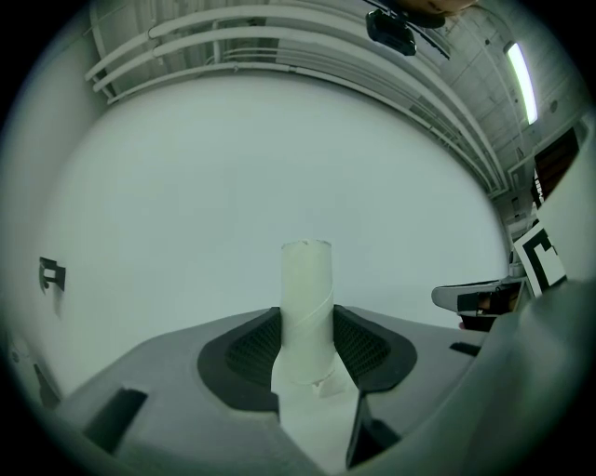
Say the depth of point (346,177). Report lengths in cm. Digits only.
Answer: 42.9
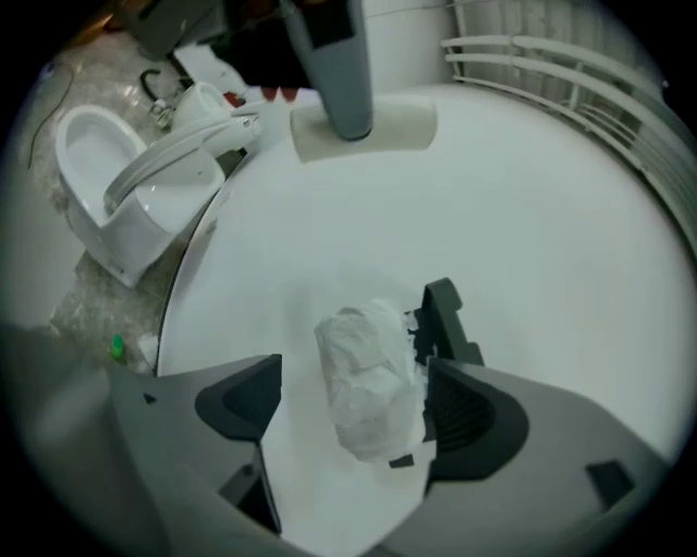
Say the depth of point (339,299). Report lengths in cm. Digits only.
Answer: 25.4
